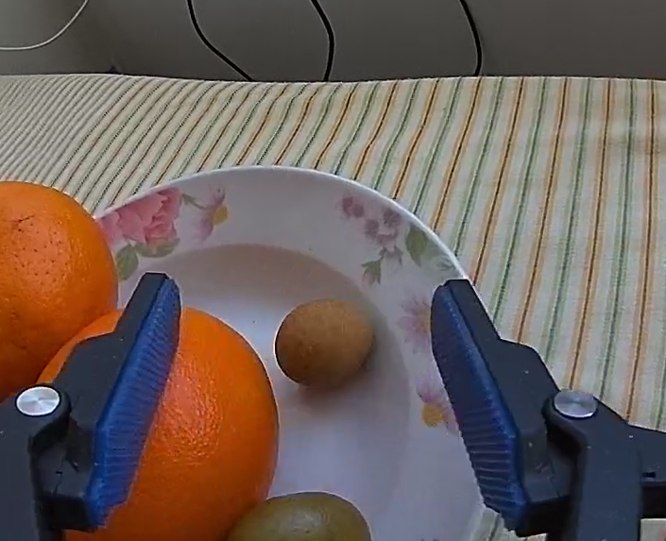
does the small brown fruit at <326, 339> sit closer to the lens than the floral plate at <257, 207> does
Yes
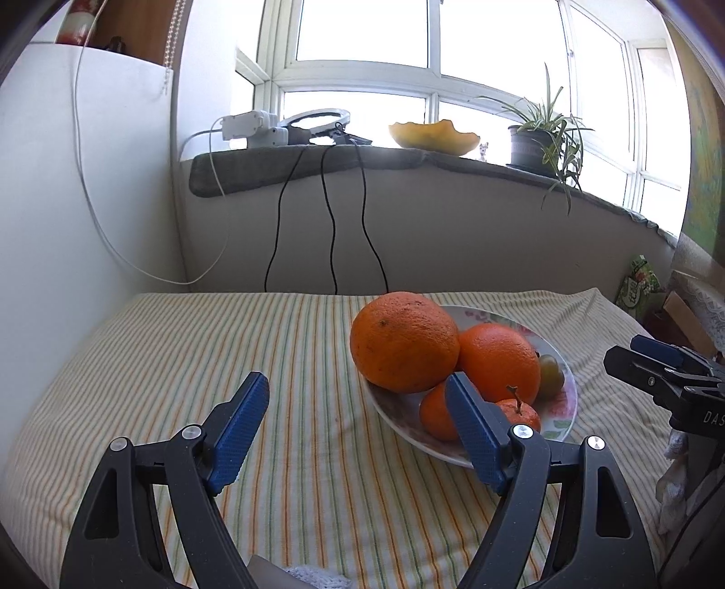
does the plate at <564, 410> sit closer to the lens than the striped cloth at <181, 363> does
Yes
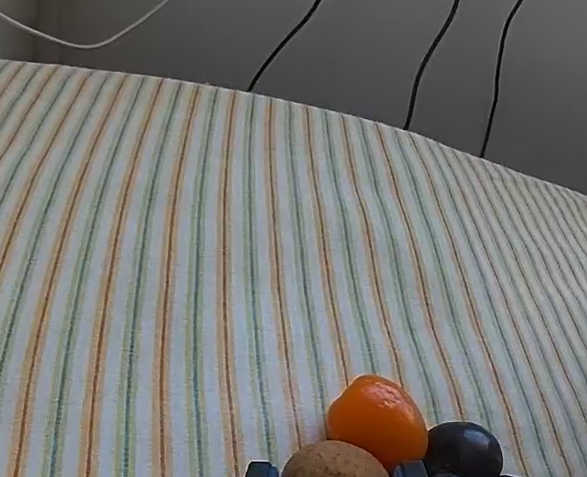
does pixel <469, 309> sit closer to the lens than the small mandarin at <375, 419> does
No
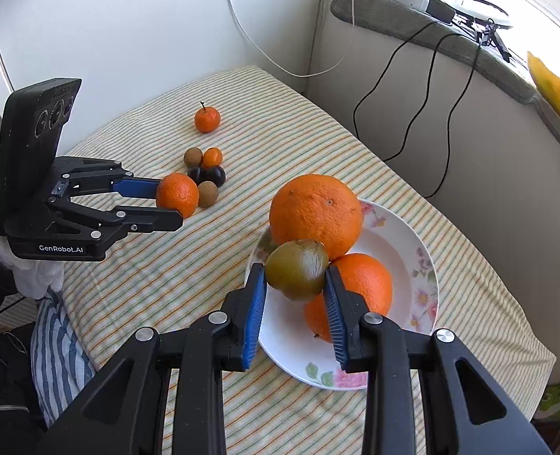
does the plate at <413, 245> sit closer to the lens than pixel <162, 150> does
Yes
